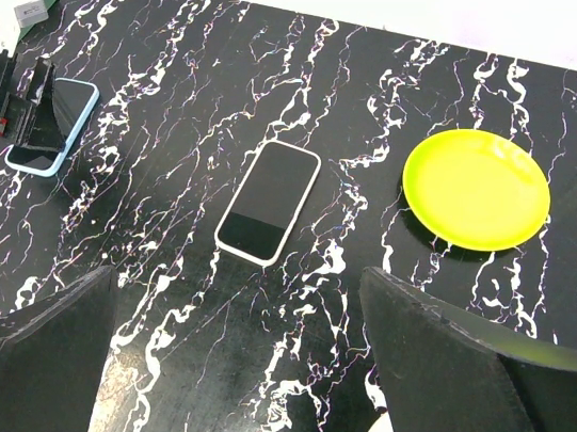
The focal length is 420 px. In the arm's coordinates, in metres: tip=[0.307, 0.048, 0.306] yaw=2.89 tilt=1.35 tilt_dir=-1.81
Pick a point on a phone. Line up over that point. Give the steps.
Phone: pixel (258, 220)
Going straight down, the gripper lands at: (267, 376)
Error right in the picture ≈ -0.004 m
Error up in the picture ≈ 0.164 m
Picture right, in the arm's axes = (cos(yaw), sin(yaw)) = (cos(2.89), sin(2.89)) = (-0.969, 0.249)
Picture up, in the arm's axes = (-sin(yaw), cos(yaw)) = (-0.249, -0.969)
Move = error right × picture right + error up × picture up = -0.004 × (-0.969, 0.249) + 0.164 × (-0.249, -0.969) = (-0.037, -0.160) m
Target = tip + move = (0.307, 0.048) + (-0.037, -0.160) = (0.270, -0.112) m
Length of the move = √((-0.037)² + (-0.160)²) = 0.164 m
Lined up before the move (within 0.02 m)? 0.164 ≥ 0.02, so no
